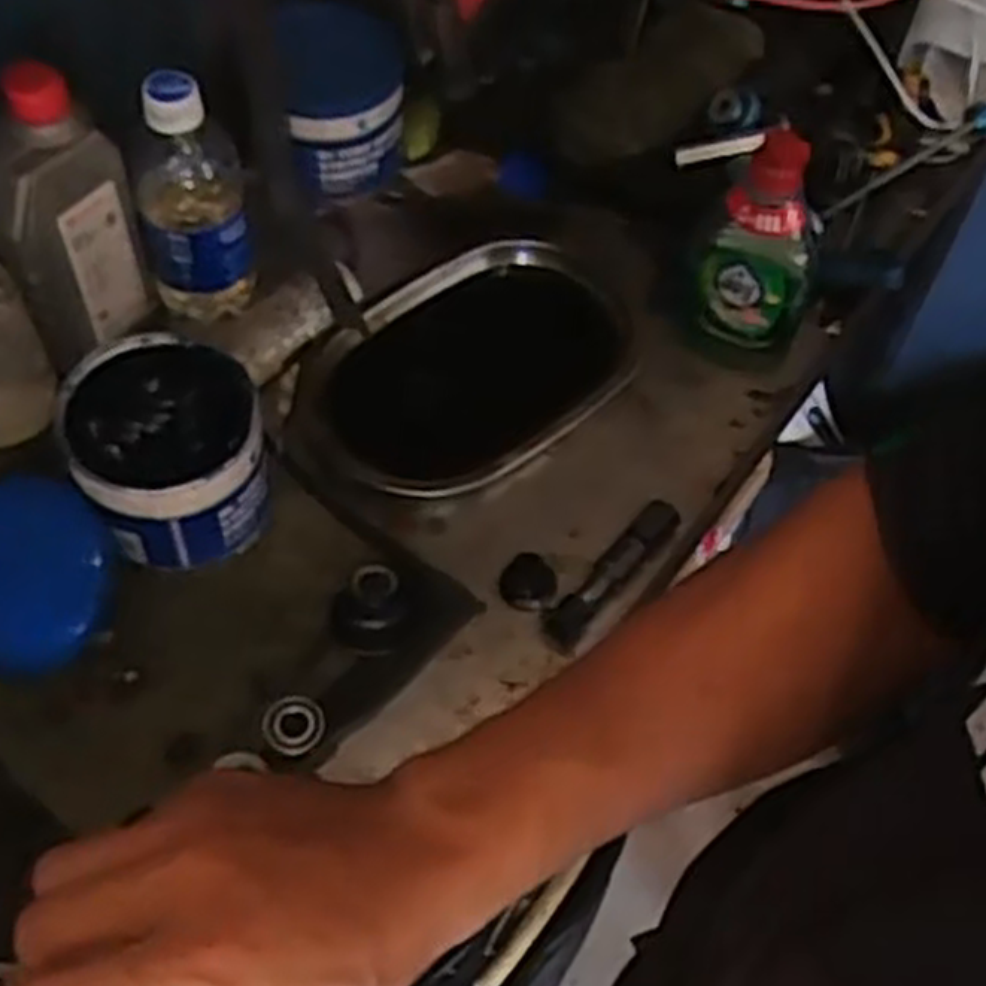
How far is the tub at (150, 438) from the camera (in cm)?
65.1
